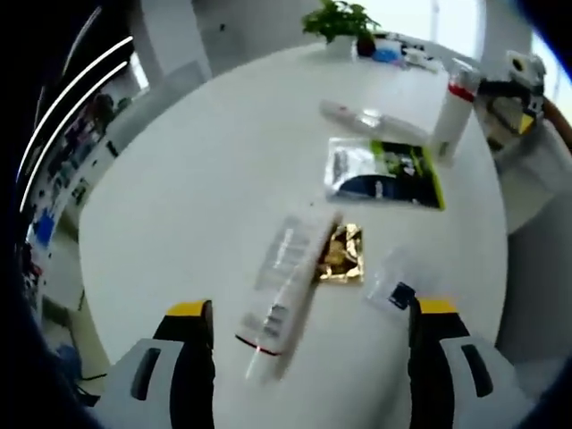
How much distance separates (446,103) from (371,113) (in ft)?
0.44

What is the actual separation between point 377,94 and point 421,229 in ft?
1.22

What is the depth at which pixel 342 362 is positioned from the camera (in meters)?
0.13

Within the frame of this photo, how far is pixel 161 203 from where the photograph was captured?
0.835 feet

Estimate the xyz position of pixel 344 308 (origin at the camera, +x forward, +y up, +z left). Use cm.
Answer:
(15.6, -8.0, -3.6)

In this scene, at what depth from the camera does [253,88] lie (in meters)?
0.46

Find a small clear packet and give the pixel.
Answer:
[399,291]

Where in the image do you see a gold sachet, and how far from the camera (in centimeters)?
[341, 255], 18.1 centimeters

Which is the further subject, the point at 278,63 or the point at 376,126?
the point at 278,63

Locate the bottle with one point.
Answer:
(454, 109)

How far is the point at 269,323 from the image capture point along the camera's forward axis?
0.428 feet

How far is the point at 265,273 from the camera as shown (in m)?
0.16

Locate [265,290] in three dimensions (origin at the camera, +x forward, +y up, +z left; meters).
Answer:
(0.147, -0.058, 0.032)

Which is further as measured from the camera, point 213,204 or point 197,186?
point 197,186

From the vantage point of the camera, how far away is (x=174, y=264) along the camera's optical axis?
196 millimetres

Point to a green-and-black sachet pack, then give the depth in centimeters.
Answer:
(383, 173), 22.4 centimeters

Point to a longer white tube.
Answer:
(288, 284)

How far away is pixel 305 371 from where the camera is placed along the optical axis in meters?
0.13

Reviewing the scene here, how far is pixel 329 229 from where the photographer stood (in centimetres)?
18.3

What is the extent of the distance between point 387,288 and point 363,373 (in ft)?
0.28

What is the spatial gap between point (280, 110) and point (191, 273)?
346 mm

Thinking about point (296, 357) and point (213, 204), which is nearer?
point (296, 357)
